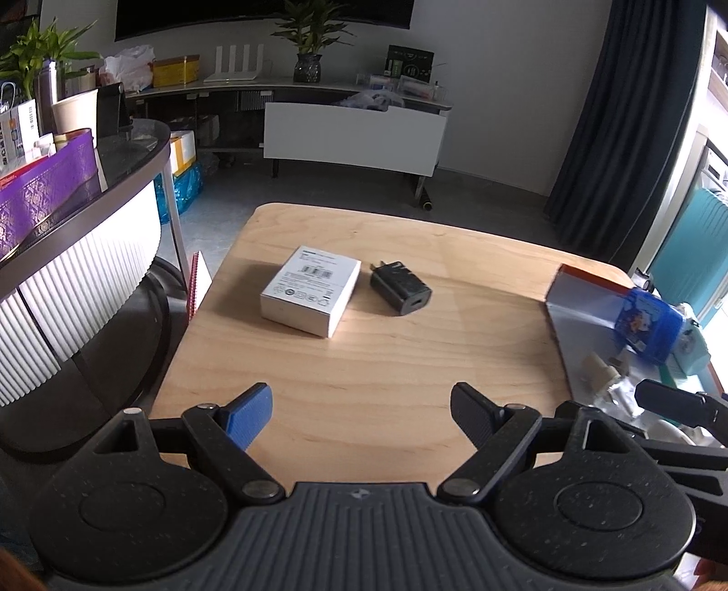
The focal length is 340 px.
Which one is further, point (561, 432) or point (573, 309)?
point (573, 309)

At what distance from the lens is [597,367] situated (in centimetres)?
23.5

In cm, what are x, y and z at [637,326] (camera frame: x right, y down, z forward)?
(27.4, 1.4, 25.8)

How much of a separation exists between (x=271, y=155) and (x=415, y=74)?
0.68 m

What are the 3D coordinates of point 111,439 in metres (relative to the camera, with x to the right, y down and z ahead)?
(-0.068, 0.035, 0.069)

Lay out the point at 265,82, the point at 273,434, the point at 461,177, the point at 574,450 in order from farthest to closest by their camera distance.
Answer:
the point at 461,177
the point at 265,82
the point at 273,434
the point at 574,450

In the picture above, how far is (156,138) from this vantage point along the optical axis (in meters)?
0.42

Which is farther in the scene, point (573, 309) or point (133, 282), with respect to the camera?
point (133, 282)

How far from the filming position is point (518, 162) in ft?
4.61

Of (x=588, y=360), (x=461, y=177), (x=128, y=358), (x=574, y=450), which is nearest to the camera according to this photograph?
(x=574, y=450)

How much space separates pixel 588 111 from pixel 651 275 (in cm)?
81.0

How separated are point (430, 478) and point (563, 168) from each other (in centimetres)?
164.2

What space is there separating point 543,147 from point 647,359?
1489 millimetres

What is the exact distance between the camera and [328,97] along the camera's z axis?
3.206ft

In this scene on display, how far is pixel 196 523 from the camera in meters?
0.05

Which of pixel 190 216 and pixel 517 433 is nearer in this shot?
pixel 517 433

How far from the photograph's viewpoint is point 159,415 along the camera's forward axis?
0.18 m

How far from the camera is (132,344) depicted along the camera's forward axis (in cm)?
63.6

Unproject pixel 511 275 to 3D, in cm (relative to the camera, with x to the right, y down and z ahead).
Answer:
(16.5, -4.1, 35.4)

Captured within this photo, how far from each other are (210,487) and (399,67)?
1469mm

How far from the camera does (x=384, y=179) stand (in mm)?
1412

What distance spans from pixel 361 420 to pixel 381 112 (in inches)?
38.96

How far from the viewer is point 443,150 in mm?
1408
